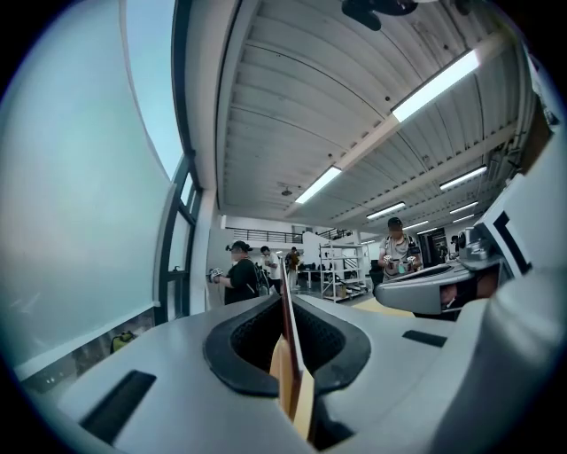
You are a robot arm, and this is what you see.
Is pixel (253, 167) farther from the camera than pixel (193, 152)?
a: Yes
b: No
a

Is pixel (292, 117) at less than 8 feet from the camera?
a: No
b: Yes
b

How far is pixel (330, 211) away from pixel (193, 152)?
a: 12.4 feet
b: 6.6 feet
a

